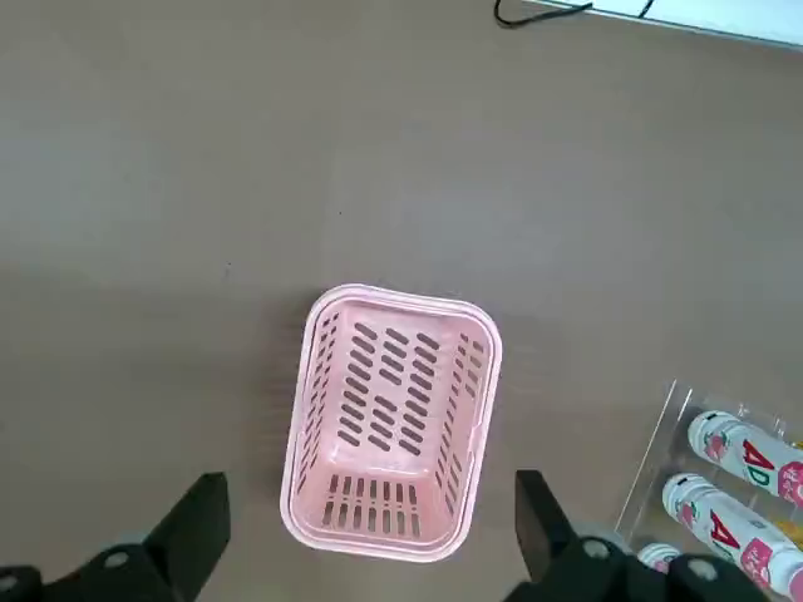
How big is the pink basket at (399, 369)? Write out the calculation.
True span ~ 27.8 cm
Edge pixels: (368, 555), (411, 295)
Span in the image = sqrt((411 - 368)**2 + (555 - 295)**2) = 264 px
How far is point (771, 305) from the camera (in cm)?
65.9
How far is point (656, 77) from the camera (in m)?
0.63
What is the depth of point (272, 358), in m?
0.63
